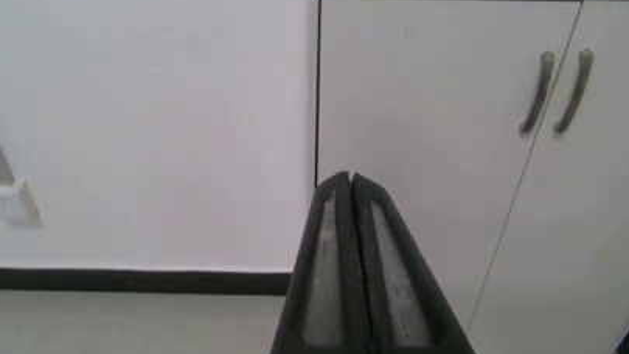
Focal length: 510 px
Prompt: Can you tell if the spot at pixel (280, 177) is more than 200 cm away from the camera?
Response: No.

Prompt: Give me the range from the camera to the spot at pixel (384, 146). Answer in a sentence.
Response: In camera coordinates, the spot at pixel (384, 146) has a depth of 54.1 cm.

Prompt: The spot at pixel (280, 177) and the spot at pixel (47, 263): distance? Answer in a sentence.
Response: A string stretched from the spot at pixel (280, 177) to the spot at pixel (47, 263) would measure 55.3 cm.

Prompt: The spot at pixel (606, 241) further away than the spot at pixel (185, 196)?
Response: No.

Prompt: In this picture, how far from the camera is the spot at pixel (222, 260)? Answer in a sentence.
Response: The depth of the spot at pixel (222, 260) is 105.0 cm.

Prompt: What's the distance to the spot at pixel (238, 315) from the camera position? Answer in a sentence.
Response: The spot at pixel (238, 315) has a depth from the camera of 105.9 cm.

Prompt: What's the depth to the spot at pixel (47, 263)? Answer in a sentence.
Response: From the viewpoint of this photo, the spot at pixel (47, 263) is 105.5 cm away.

